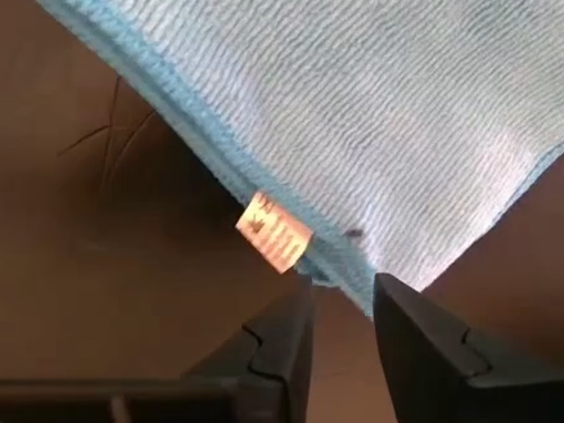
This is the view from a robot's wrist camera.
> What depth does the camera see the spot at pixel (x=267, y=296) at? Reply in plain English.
Judging by eye, the spot at pixel (x=267, y=296) is 14.2 cm from the camera.
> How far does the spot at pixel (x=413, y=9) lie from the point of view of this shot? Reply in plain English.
From the lens, the spot at pixel (x=413, y=9) is about 11.8 cm away.
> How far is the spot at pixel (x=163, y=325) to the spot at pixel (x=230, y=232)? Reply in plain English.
The spot at pixel (x=163, y=325) and the spot at pixel (x=230, y=232) sit about 3.9 cm from each other.
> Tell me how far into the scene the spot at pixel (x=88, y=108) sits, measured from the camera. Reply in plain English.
The camera is separated from the spot at pixel (x=88, y=108) by 11.7 cm.
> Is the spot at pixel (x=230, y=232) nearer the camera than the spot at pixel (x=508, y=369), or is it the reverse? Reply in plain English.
Between the spot at pixel (x=508, y=369) and the spot at pixel (x=230, y=232), the nearer to the camera turns out to be the spot at pixel (x=508, y=369).
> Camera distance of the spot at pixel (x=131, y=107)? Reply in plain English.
The distance between the lens and the spot at pixel (x=131, y=107) is 11.9 cm.
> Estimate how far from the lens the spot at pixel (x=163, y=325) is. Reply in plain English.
The spot at pixel (x=163, y=325) lies at roughly 13.9 cm from the camera.
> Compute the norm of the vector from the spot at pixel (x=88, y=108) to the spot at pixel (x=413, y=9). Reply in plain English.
Measured in 3D, the distance from the spot at pixel (x=88, y=108) to the spot at pixel (x=413, y=9) is 9.5 cm.
